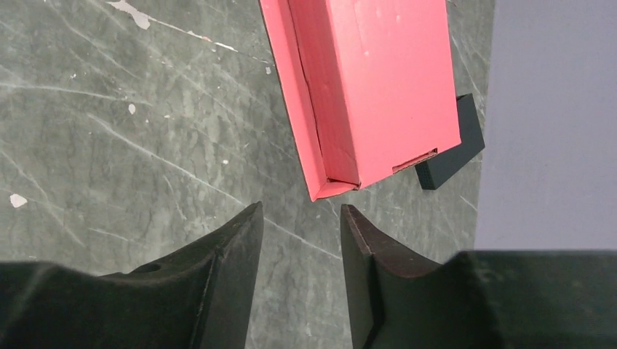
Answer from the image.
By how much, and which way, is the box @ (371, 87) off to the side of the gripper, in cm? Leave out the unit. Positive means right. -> +3.1
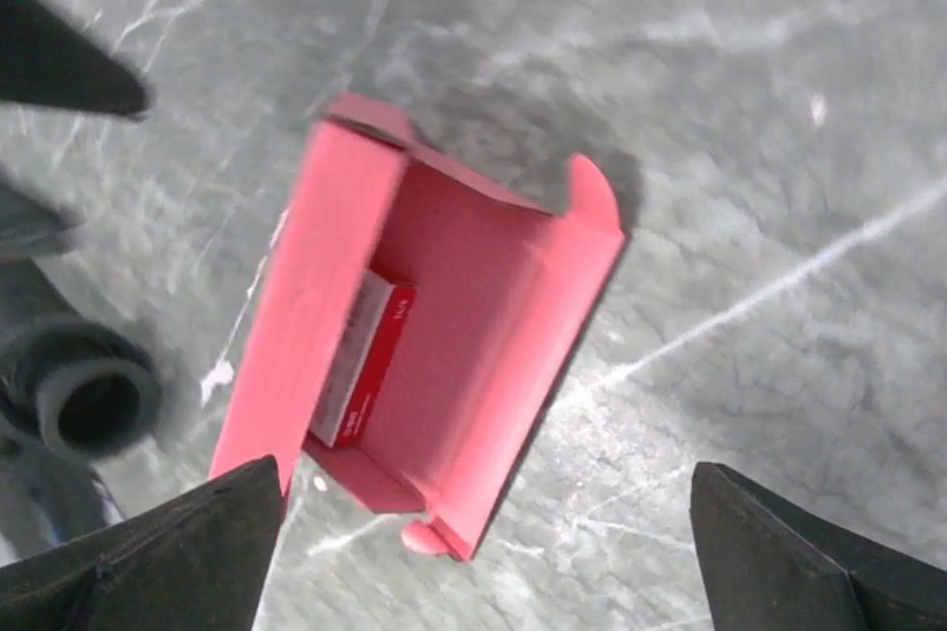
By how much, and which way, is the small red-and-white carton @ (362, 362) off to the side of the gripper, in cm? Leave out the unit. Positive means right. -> -5.1
